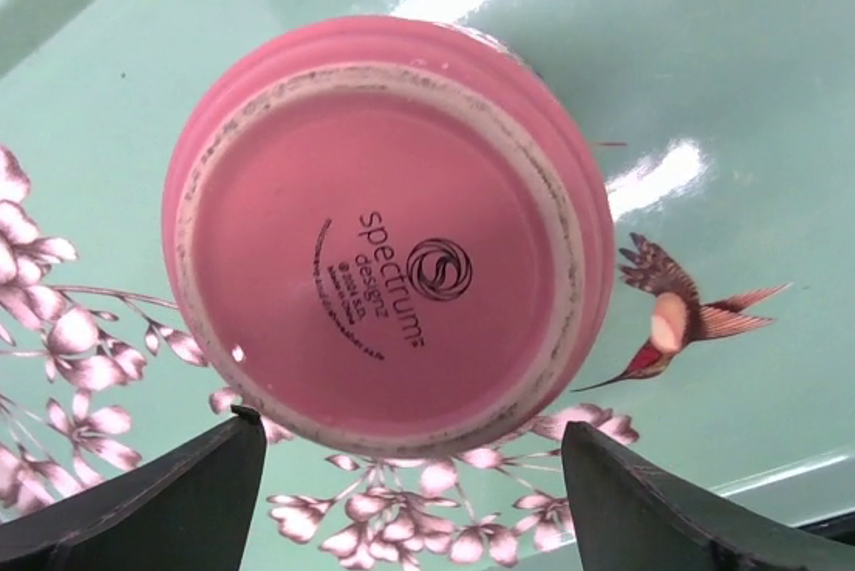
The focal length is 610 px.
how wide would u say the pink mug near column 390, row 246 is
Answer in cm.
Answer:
8.5 centimeters
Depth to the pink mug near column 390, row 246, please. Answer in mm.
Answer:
111 millimeters
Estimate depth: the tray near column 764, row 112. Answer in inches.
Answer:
7.5 inches
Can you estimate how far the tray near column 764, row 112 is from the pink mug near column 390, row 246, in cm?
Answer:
15.1 centimeters
